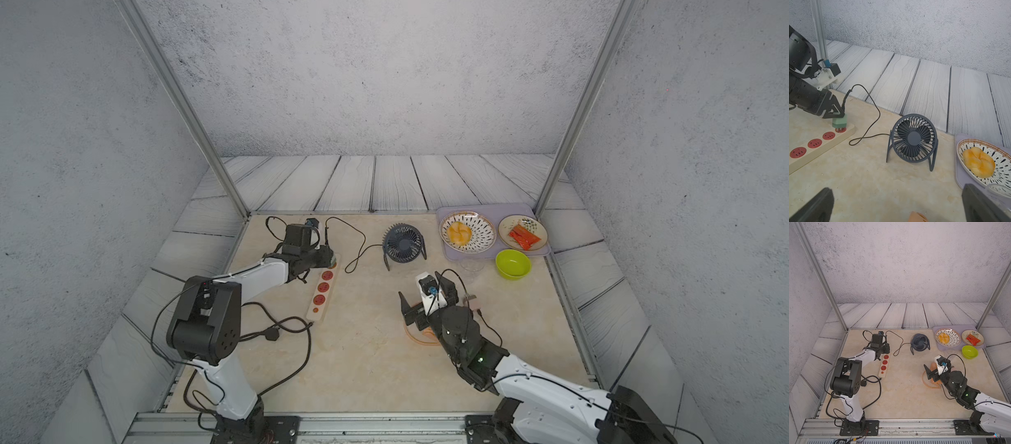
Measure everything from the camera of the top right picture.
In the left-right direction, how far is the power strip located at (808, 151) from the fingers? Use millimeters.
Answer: left 233 millimeters
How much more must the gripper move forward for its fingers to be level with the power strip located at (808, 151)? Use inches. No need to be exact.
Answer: 8 inches
